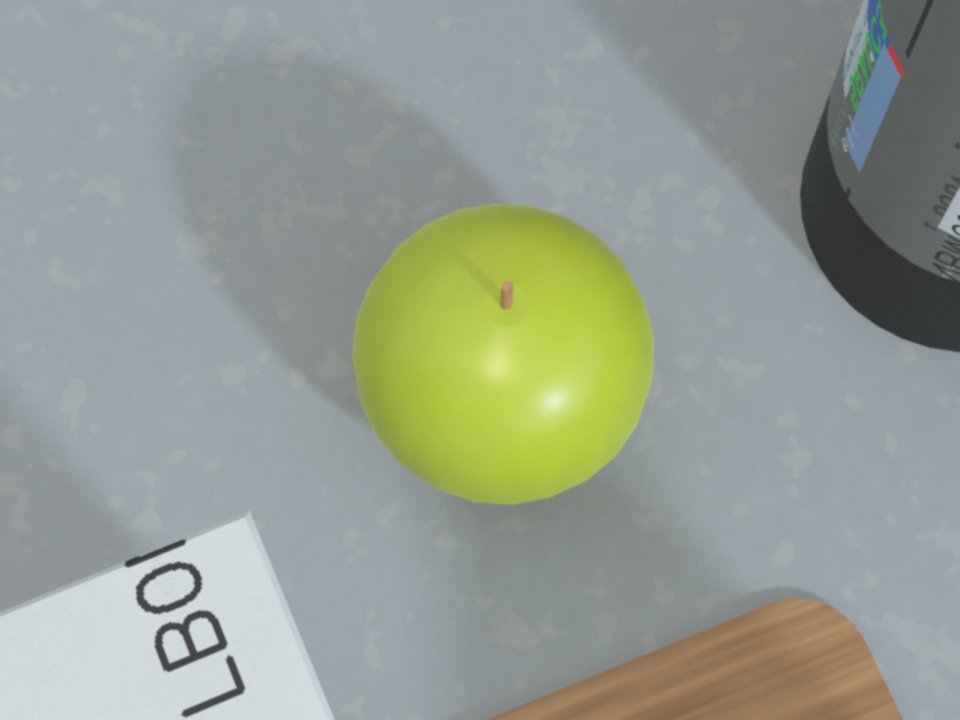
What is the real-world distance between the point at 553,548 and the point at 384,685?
49 mm

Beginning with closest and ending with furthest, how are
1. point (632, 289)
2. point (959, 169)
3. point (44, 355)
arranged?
point (959, 169)
point (632, 289)
point (44, 355)

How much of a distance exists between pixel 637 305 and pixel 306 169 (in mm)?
102

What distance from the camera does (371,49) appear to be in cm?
51.8

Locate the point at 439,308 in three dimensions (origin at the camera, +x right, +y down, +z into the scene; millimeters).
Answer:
(-8, -11, 432)

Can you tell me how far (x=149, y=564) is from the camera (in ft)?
0.843

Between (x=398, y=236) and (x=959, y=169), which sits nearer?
(x=959, y=169)

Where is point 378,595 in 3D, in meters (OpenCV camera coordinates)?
(-0.023, 0.053, 0.472)

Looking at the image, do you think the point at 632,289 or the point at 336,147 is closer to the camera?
the point at 632,289

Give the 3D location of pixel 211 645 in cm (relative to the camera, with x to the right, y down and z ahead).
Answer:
(-3.3, 3.5, 25.4)

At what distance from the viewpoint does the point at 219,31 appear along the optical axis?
1.704 feet

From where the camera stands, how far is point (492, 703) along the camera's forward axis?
46.4 centimetres

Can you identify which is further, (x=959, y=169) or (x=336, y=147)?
(x=336, y=147)

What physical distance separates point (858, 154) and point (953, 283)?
37 millimetres

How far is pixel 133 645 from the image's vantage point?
254mm

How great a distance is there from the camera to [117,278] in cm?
49.7

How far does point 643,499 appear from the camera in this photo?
0.480 meters

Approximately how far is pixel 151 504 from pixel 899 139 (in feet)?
0.611

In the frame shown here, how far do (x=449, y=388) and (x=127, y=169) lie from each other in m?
0.122

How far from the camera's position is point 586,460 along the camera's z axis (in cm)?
44.3

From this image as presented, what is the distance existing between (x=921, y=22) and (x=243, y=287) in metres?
0.181

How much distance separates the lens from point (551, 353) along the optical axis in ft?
1.407

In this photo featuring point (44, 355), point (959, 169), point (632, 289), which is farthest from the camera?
point (44, 355)
